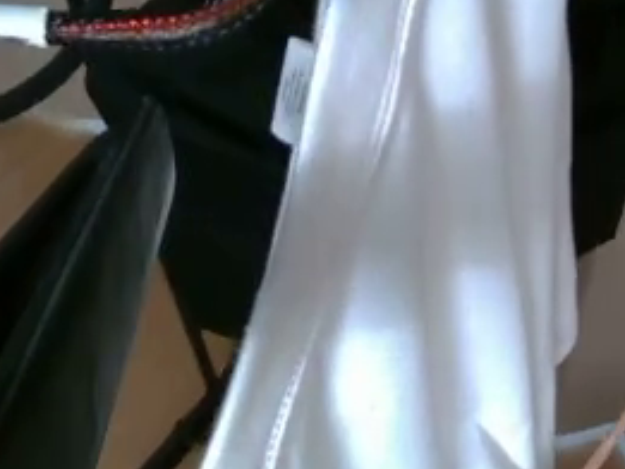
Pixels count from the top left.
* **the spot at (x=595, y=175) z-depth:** 26 inches.
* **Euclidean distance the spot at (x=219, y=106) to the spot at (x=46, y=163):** 51 inches.
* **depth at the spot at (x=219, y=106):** 22 inches.
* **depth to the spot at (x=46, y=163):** 69 inches.
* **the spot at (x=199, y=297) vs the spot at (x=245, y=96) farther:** The spot at (x=199, y=297).
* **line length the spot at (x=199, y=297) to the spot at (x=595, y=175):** 16 inches.
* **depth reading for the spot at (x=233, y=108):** 22 inches.
